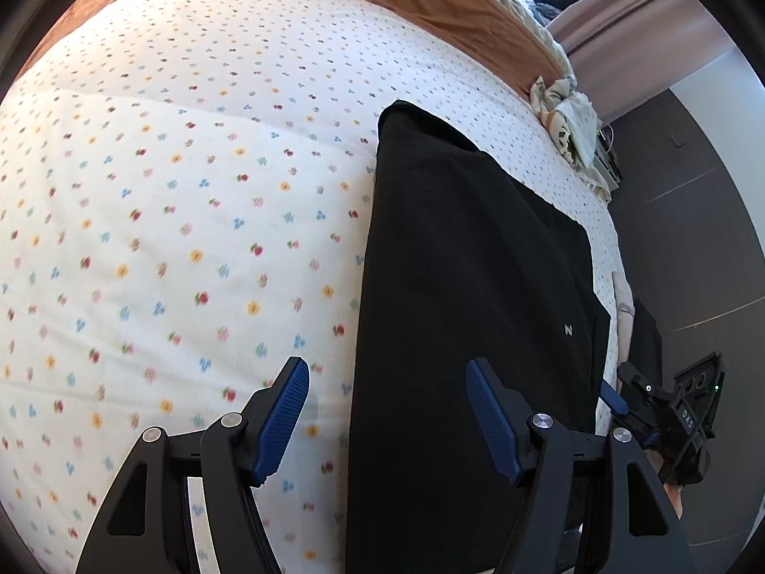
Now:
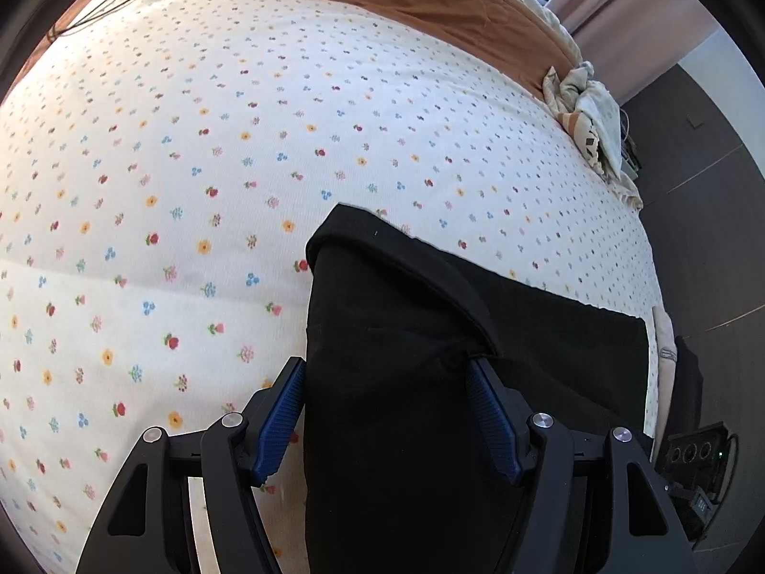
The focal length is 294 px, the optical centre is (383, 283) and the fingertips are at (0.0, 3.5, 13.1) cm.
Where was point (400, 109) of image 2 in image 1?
[418, 85]
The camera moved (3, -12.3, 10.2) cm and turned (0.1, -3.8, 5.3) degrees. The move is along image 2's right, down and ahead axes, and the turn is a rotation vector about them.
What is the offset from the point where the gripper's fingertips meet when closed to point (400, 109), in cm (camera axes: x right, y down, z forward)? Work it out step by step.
In image 1: (418, 85)
Lens distortion: too large to triangulate
Depth: about 24.4 cm
Right of the camera: about 1.6 cm
Down from the camera: about -16.5 cm
From the fingertips = (right, down, depth) - fingertips = (1.6, -16.5, 24.4) - (0.0, 3.5, 13.1) = (1.6, -20.0, 11.3) cm
Between the fingers? no
